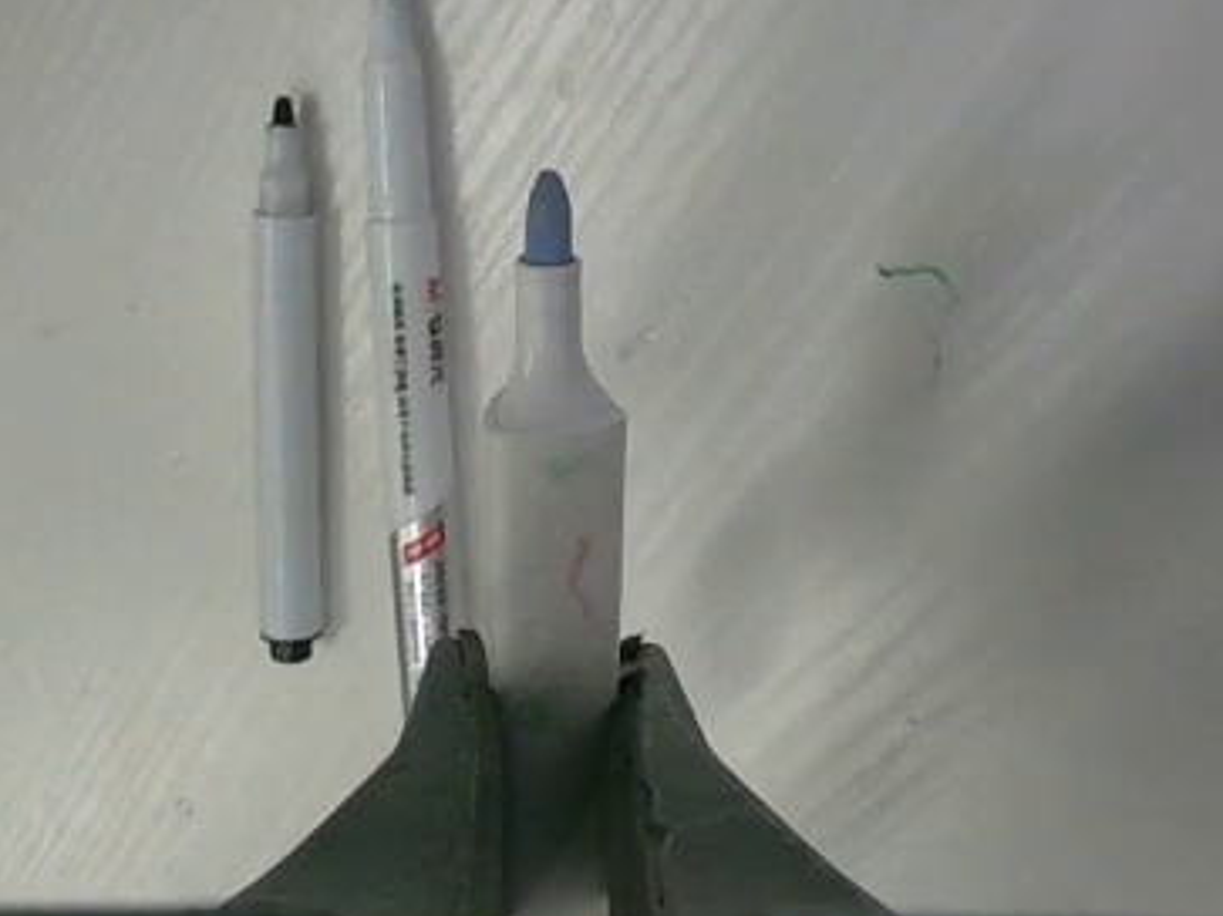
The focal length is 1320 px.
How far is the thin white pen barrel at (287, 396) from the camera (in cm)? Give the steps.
True span ≈ 6.5 cm
Edge pixels: (285, 216), (292, 640)
Span in the image = √((292 - 285)² + (640 - 216)²) = 424 px
Depth = focal length × true span / span in the image = 1320 × 6.5 / 424 = 20.2 cm
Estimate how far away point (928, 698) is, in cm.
18.5
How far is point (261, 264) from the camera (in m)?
0.188
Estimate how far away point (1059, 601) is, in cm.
17.4
